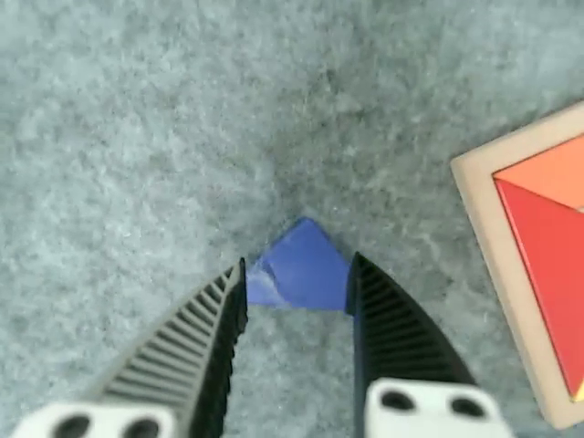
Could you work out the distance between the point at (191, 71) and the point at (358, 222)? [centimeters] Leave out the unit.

8.0

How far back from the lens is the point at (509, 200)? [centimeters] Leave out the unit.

14.8

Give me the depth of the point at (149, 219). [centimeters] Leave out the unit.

15.1

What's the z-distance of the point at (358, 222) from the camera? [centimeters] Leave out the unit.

15.3

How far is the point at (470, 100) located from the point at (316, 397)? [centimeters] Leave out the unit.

12.5

